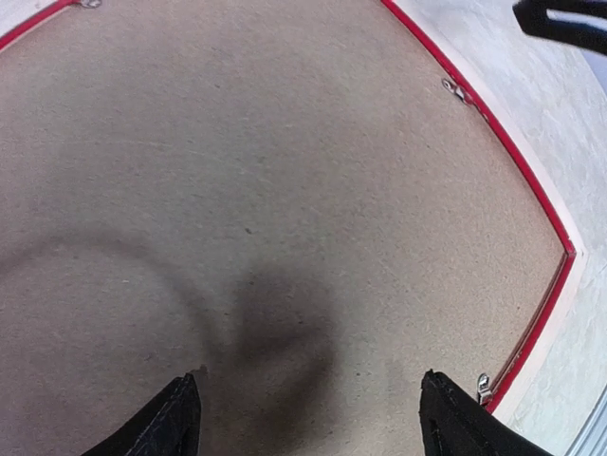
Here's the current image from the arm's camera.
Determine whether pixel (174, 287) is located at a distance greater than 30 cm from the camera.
No.
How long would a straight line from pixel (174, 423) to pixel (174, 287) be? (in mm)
Approx. 53 mm.
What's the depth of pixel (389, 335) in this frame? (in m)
Approx. 0.139 m.
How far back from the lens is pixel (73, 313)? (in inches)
Approx. 4.0 in.
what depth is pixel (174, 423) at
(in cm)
Approx. 7.5 cm.
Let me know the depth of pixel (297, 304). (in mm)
Approx. 130 mm.
